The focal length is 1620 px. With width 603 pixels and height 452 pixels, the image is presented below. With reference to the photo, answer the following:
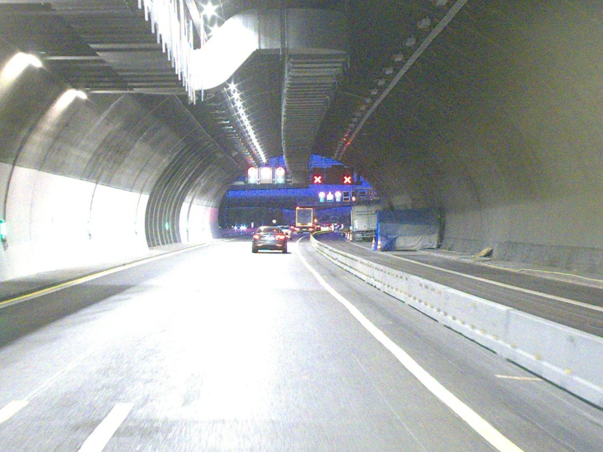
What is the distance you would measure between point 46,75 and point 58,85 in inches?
90.5

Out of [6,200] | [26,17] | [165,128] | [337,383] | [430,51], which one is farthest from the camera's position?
[165,128]

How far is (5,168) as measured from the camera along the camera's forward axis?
1541 inches

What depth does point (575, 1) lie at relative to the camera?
122 ft

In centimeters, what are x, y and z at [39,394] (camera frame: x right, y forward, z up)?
(-240, 1481, -154)

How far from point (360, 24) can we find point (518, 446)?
36190 millimetres

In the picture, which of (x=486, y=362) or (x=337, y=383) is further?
(x=486, y=362)

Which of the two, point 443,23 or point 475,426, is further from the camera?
point 443,23

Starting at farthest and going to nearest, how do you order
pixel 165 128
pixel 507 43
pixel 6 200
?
pixel 165 128 > pixel 507 43 > pixel 6 200

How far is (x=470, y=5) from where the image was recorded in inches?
1728

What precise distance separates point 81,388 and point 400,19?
36.6 metres

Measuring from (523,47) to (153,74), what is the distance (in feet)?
40.2

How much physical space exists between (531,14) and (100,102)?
13.2m

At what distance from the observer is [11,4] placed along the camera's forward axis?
26629 mm

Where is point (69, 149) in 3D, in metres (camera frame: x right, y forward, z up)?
(-6.89, 48.04, 2.25)

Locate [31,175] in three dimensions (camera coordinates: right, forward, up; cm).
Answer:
(-721, 4319, 133)

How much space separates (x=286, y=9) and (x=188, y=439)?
126 ft

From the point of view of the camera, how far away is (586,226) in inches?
2090

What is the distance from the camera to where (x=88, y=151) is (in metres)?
52.2

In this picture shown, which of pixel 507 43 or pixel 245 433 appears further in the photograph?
pixel 507 43

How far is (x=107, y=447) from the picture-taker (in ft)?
36.4

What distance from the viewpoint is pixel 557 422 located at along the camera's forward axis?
1281 cm

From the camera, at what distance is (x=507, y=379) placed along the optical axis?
1619 cm
